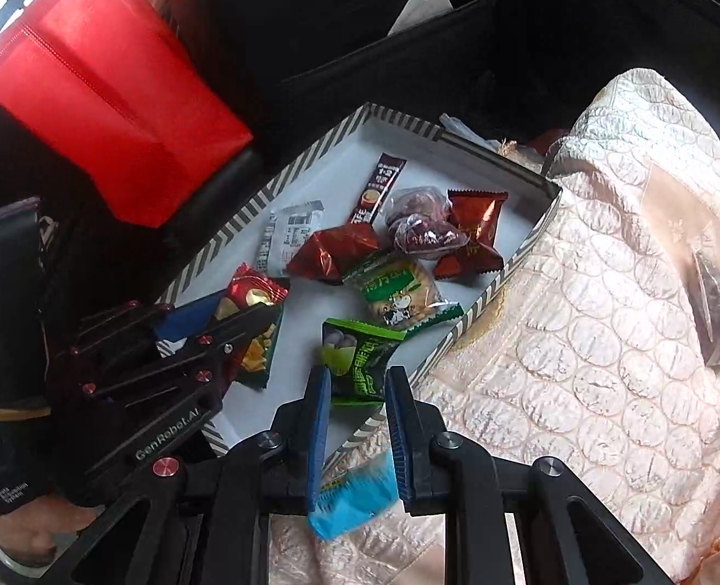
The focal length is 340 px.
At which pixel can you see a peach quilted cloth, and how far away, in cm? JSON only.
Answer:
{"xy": [607, 322], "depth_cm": 19.0}

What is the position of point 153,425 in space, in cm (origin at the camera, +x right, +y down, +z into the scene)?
(-7.4, 4.8, 9.8)

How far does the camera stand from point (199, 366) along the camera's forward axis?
13.7 centimetres

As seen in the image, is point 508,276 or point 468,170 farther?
point 468,170

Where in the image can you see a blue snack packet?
(355, 498)

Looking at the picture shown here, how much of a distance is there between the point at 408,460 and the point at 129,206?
1.144 ft

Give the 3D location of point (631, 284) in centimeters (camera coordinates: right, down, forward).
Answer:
(21.0, -0.7, 20.0)

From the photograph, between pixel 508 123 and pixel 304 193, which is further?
pixel 508 123

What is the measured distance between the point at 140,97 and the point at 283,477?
307mm

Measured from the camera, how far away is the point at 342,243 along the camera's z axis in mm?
248

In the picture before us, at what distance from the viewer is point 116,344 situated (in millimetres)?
149

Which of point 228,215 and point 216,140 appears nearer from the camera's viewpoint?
point 216,140

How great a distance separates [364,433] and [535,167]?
0.448 metres

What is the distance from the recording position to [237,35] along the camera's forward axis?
8.19 inches

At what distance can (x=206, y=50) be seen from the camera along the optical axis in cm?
22.1

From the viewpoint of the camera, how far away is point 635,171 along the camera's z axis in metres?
0.225

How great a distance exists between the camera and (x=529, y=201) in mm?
250

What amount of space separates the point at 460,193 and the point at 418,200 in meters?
0.048

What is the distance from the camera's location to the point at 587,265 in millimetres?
211
